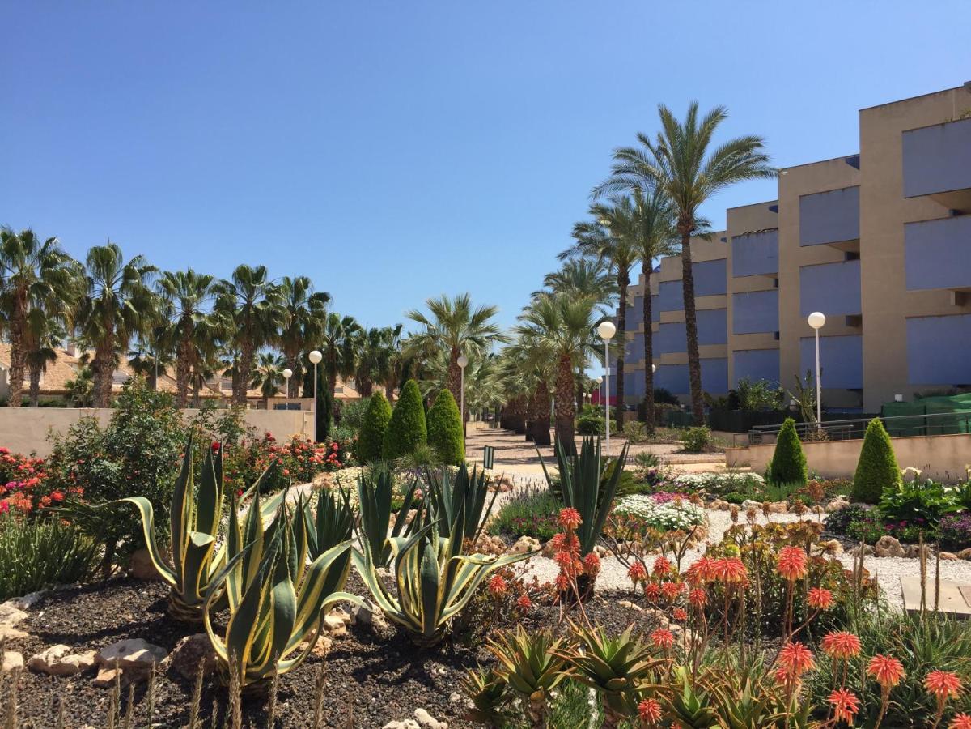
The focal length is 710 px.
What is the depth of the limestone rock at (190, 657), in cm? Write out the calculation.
Edge pixels: (193, 634), (193, 681)
Actual size ≈ 25.2 cm
Size in the image = 681 - 634 = 47 px
Depth = focal length · actual size / size in the image = 710 · 25.2 / 47 = 380.7 cm
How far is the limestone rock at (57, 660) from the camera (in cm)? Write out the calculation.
Edge pixels: (33, 655), (93, 665)
Actual size ≈ 33.8 cm
Size in the image = √((93 - 33)² + (665 - 655)²) = 61 px
Depth = focal length · actual size / size in the image = 710 · 33.8 / 61 = 393.4 cm
